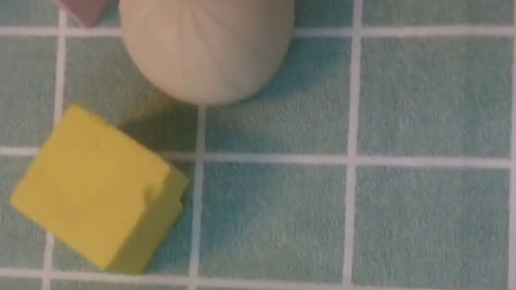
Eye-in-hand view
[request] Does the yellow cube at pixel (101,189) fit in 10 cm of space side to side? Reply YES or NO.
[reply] YES.
